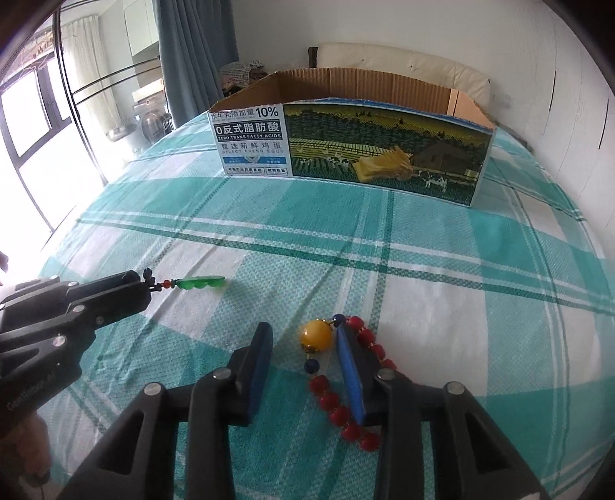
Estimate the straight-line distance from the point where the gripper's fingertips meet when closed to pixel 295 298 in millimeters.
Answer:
22

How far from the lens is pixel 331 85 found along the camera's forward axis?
0.285 metres

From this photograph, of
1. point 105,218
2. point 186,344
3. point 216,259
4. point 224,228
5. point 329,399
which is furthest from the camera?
point 105,218

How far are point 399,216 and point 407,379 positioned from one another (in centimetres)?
14.5

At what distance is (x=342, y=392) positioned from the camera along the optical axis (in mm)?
105

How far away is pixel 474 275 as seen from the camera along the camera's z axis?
13.9cm

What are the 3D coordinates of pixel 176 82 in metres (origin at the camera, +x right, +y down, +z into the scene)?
(-0.873, -1.265, 1.081)

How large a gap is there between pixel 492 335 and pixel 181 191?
321mm

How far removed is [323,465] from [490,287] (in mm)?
157

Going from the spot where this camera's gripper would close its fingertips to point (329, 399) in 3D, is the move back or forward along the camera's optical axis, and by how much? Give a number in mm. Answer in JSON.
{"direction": "back", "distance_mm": 30}

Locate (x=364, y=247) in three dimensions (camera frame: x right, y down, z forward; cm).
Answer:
(4.4, -1.3, 16.4)

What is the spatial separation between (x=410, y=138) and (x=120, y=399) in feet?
0.942

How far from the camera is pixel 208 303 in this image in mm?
145

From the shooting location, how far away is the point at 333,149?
190mm

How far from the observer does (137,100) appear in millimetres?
1594

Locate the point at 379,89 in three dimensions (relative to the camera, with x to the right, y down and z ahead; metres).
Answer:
(0.116, -0.265, 0.266)

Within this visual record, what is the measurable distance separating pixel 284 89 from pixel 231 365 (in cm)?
39.6

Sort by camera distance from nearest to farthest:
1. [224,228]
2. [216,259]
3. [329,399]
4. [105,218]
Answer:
[329,399] < [216,259] < [224,228] < [105,218]

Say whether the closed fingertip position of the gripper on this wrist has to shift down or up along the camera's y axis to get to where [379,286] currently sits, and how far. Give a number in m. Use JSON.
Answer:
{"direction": "up", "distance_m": 0.024}

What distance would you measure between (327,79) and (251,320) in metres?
0.355

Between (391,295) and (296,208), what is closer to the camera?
(391,295)

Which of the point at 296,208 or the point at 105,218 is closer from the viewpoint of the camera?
the point at 296,208

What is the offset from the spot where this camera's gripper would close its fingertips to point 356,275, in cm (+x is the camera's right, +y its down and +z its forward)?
(3.4, -3.1, 2.0)

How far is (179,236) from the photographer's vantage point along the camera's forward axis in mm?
189

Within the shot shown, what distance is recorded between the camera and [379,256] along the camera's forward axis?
6.18 inches

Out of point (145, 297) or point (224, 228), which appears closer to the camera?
point (145, 297)

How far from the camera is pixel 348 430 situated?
0.088m
